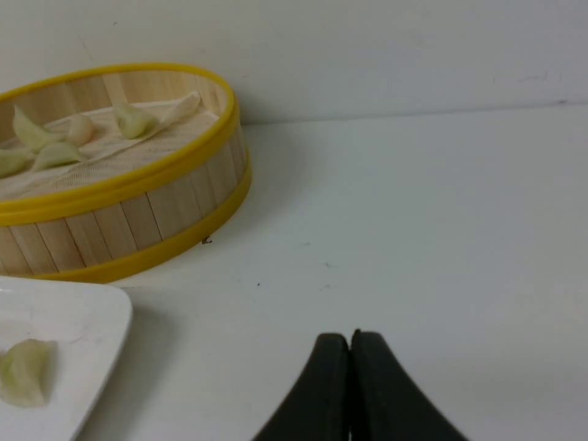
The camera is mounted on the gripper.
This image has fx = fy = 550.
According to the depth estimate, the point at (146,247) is 39 centimetres from the camera.
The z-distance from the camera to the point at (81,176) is 45 centimetres.
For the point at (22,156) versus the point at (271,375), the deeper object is the point at (22,156).
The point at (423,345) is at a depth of 30 centimetres.
